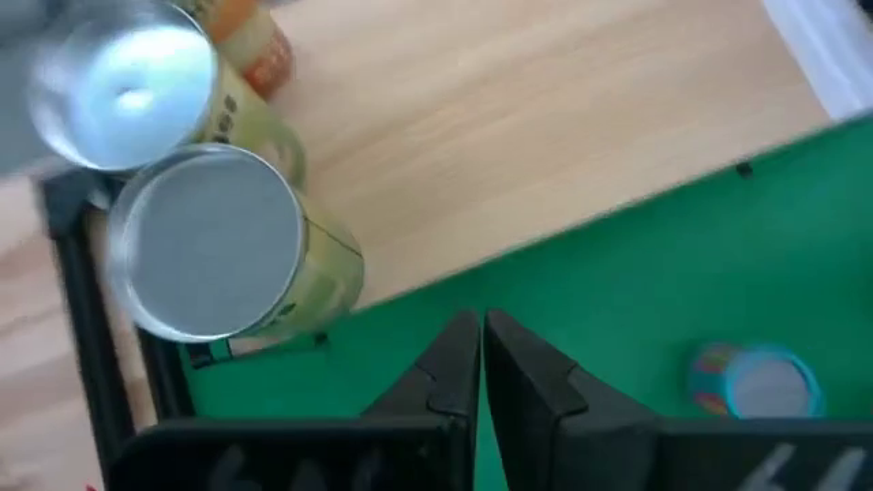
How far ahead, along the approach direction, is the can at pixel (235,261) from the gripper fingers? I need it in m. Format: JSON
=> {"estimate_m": 0.039}
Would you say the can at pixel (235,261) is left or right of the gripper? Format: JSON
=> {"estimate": "left"}
